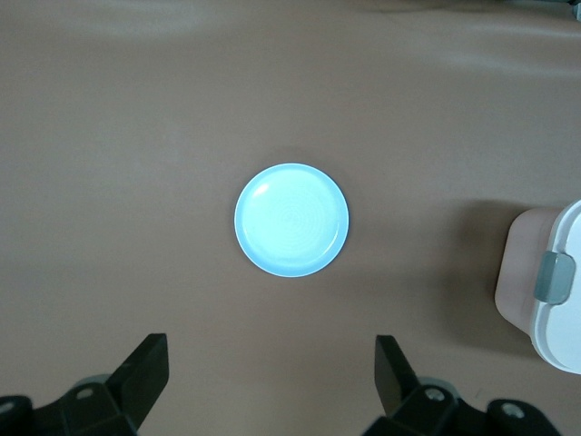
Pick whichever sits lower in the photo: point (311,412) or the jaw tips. Point (311,412) is lower in the photo.
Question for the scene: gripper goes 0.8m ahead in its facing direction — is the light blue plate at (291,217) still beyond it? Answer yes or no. No
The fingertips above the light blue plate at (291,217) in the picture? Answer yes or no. No.
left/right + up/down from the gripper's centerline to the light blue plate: The alignment correction needed for the light blue plate in the gripper frame is 0.007m right and 0.032m up.
